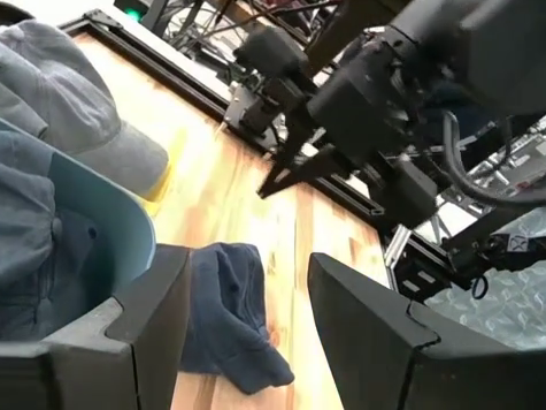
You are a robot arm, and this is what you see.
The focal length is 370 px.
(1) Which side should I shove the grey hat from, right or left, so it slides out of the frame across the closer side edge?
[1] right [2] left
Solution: [1] right
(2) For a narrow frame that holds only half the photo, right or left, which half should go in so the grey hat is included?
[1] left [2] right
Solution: [1] left
